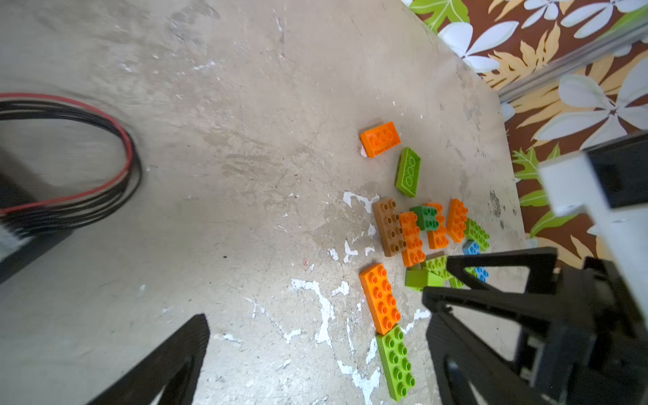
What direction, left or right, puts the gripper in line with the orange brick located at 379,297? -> The lateral correction needed for the orange brick located at 379,297 is to the right.
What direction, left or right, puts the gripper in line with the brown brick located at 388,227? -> The lateral correction needed for the brown brick located at 388,227 is to the right.
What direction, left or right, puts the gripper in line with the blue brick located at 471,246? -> The lateral correction needed for the blue brick located at 471,246 is to the right.
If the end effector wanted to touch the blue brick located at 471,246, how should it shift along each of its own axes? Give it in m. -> In the end effector's own frame, reaching the blue brick located at 471,246 takes a move of 0.257 meters right, 0.154 meters down and 0.247 meters forward.
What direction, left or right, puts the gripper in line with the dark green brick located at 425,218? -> The lateral correction needed for the dark green brick located at 425,218 is to the right.
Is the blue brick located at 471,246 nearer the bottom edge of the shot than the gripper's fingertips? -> No.
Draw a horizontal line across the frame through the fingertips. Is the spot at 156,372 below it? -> Yes.
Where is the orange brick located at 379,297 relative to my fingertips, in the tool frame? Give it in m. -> In the tool frame, the offset from the fingertips to the orange brick located at 379,297 is 0.063 meters right, 0.112 meters down and 0.111 meters forward.
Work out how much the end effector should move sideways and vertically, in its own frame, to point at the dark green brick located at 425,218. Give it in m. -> Aligning the claw with the dark green brick located at 425,218 in the gripper's own frame takes 0.144 meters right and 0.075 meters down.
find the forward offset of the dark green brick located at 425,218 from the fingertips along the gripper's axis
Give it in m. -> In the gripper's forward direction, the gap from the tips to the dark green brick located at 425,218 measures 0.204 meters.
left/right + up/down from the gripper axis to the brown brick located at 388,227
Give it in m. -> To center the brown brick located at 388,227 on the tool axis, the gripper moves 0.082 meters right and 0.066 meters down.
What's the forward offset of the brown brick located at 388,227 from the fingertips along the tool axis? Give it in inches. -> The along-axis distance from the fingertips to the brown brick located at 388,227 works out to 6.7 inches.
